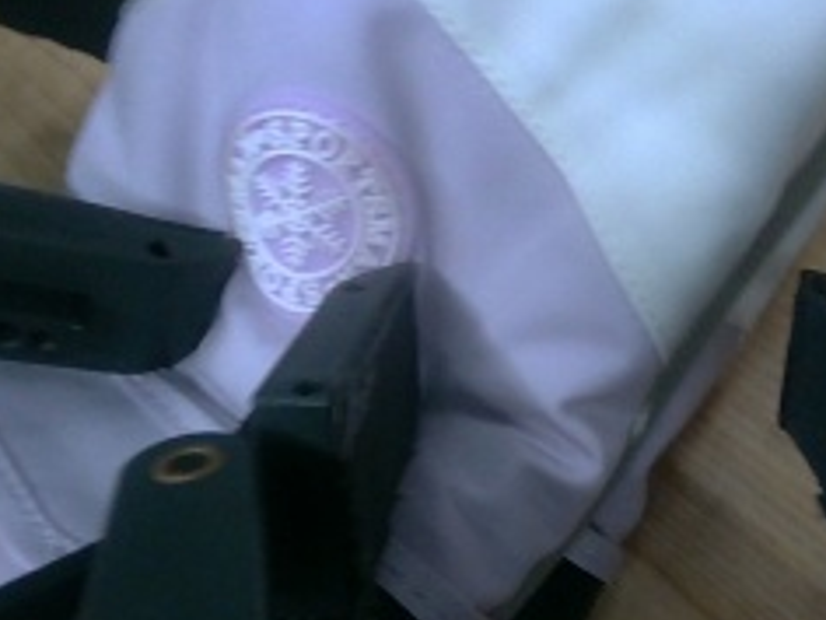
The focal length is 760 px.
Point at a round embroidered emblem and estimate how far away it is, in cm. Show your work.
Pixel: (313, 204)
Endpoints: (237, 226), (391, 179)
Size in pixels = √((391 − 237)² + (226 − 179)²) = 161 px
Physical size ≈ 2.1 cm
Distance = focal length × physical size ÷ size in pixels = 760 × 2.1 ÷ 161 = 9.9 cm
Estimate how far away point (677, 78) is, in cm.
9.5
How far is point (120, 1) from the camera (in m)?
0.15
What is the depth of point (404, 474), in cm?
8.7
